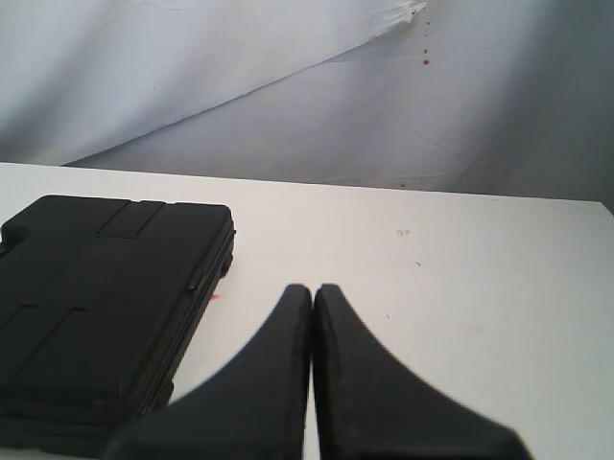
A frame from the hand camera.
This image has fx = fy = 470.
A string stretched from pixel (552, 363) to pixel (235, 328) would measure 11 inches.
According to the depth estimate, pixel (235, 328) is 17 inches from the camera.
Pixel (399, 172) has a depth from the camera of 39 inches.
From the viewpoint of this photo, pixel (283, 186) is 28 inches away.
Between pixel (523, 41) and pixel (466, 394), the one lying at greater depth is pixel (523, 41).
